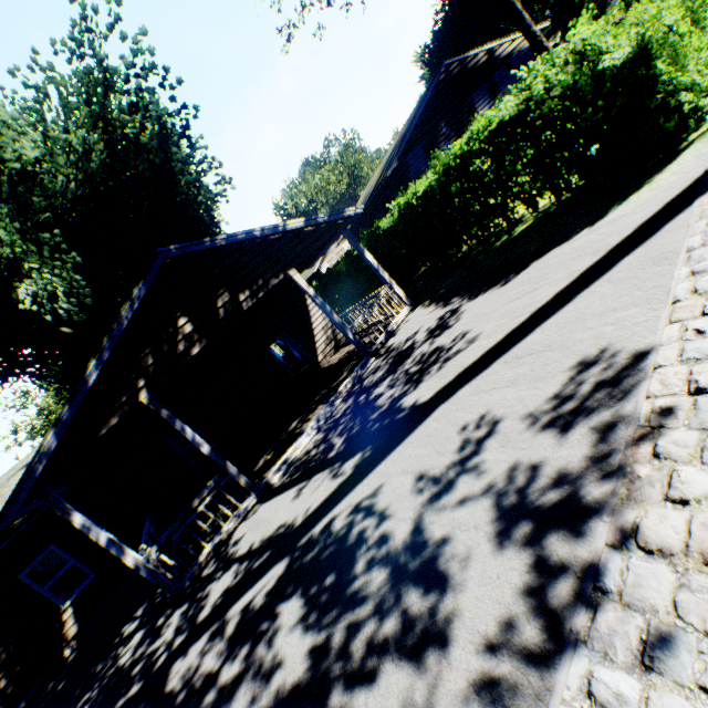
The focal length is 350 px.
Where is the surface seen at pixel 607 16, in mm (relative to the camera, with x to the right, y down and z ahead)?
(34896, -46452, 48656)

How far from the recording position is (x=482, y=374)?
563 cm

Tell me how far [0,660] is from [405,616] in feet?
43.4

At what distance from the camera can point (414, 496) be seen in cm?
458

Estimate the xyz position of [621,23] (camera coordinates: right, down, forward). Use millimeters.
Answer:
(6568, -8118, 8703)

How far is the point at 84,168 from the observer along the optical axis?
17109mm

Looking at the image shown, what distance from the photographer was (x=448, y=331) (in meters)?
8.13

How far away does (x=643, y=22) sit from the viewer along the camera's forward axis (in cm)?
640

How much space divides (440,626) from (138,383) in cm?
769

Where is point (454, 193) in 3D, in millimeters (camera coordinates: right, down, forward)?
(2945, -4735, 10414)

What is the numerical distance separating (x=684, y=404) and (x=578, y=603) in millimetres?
1842

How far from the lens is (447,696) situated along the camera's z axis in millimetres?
2594

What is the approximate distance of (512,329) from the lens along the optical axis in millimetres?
6043

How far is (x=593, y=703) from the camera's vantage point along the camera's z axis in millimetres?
2029

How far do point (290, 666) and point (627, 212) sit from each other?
8.42 metres

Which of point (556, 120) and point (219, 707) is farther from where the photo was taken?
point (556, 120)

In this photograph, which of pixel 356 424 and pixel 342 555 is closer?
pixel 342 555

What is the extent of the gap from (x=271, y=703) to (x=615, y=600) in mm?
3579

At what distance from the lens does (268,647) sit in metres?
4.40

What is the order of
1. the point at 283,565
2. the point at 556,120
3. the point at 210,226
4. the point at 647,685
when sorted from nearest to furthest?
1. the point at 647,685
2. the point at 283,565
3. the point at 556,120
4. the point at 210,226

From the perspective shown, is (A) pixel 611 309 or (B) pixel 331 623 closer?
(B) pixel 331 623

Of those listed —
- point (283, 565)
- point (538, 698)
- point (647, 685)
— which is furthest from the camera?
point (283, 565)

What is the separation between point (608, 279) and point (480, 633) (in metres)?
4.83
